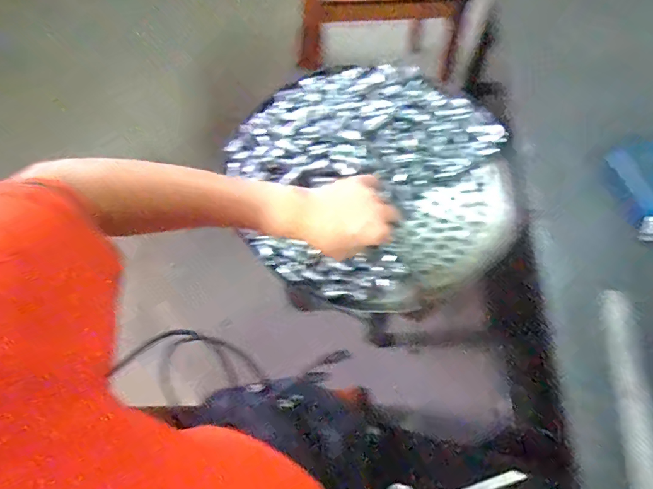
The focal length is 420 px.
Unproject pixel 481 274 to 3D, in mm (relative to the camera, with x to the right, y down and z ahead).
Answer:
(192, 37, 523)

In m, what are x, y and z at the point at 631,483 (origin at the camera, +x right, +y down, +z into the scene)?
(0.299, 0.234, 0.416)

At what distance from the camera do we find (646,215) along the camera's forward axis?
1.625ft

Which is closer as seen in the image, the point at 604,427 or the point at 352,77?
the point at 604,427

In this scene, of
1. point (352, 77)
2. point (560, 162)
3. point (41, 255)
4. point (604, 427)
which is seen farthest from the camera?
point (352, 77)

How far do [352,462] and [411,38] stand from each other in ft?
3.987

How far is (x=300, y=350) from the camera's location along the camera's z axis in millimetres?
519

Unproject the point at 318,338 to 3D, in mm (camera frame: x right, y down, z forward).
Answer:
(-10, 116, 521)

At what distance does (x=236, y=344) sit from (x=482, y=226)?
347 mm

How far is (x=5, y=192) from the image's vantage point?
0.286 meters

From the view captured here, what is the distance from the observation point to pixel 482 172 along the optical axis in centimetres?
59.6

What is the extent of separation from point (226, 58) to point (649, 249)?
586mm

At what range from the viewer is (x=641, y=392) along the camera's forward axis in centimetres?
43.6

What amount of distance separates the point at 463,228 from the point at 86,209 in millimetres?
441

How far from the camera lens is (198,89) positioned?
0.616 meters

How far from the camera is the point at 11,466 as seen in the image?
29.2cm

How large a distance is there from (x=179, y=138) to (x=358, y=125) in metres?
0.357

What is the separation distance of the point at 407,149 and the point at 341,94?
12.6 centimetres

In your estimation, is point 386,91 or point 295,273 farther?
point 386,91

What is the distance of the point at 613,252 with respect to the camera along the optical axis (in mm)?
496

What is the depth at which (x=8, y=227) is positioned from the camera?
0.858 feet

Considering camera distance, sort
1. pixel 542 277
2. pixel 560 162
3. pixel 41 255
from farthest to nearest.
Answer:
pixel 560 162 > pixel 542 277 > pixel 41 255

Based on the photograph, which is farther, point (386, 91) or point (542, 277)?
point (386, 91)
